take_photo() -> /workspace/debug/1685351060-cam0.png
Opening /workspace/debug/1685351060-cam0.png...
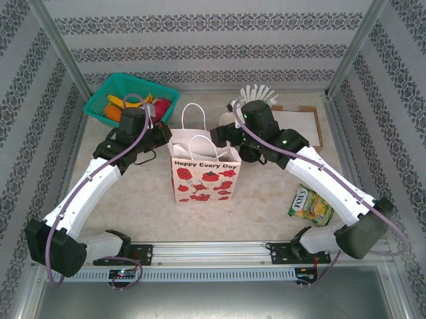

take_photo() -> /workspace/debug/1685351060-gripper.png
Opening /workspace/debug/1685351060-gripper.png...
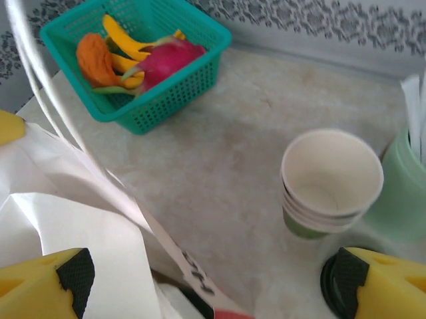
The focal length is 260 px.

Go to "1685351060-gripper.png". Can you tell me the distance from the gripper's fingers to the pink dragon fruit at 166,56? 41.3 cm
